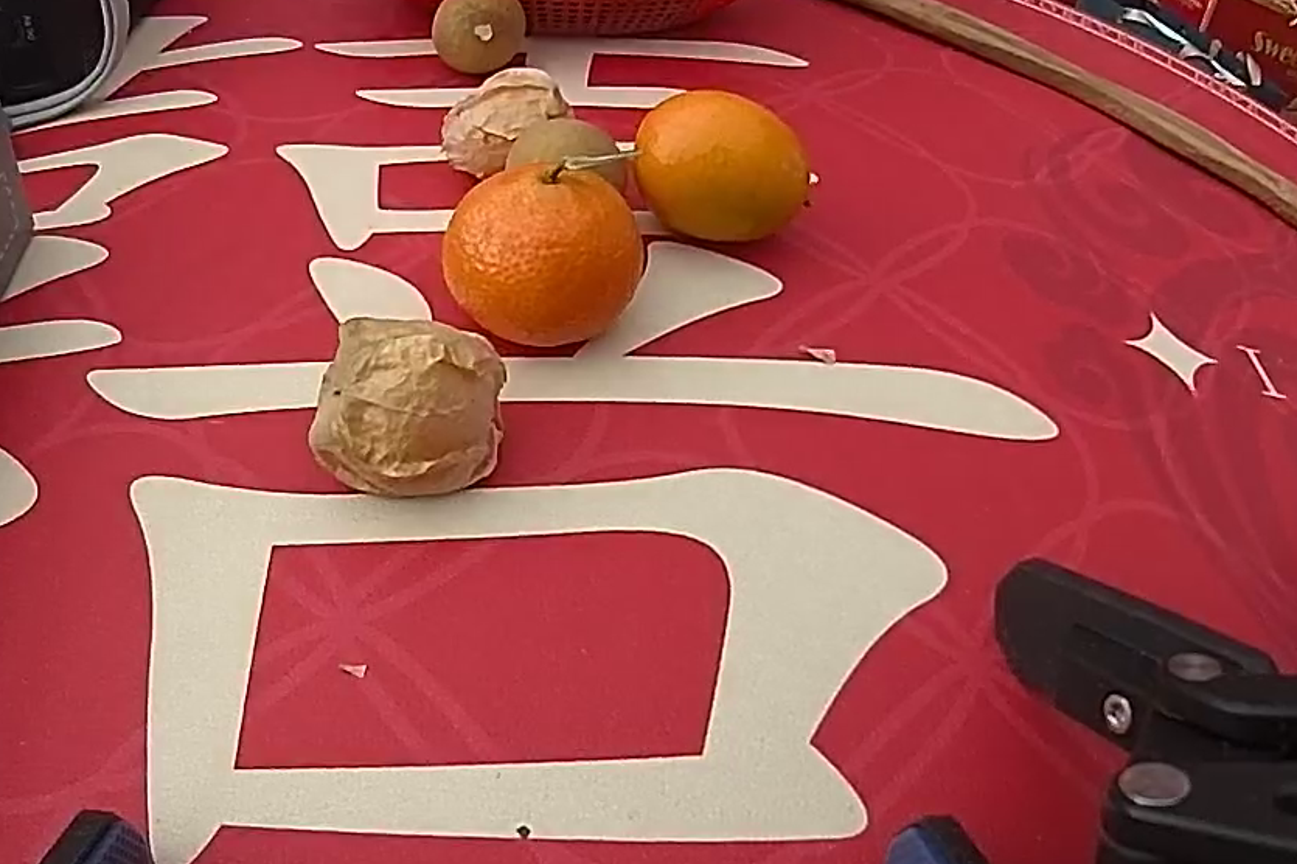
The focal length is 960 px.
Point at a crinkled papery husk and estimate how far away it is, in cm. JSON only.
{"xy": [403, 420], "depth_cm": 13.5}
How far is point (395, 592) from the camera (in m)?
0.140
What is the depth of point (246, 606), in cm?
13.8
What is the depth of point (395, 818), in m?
0.120
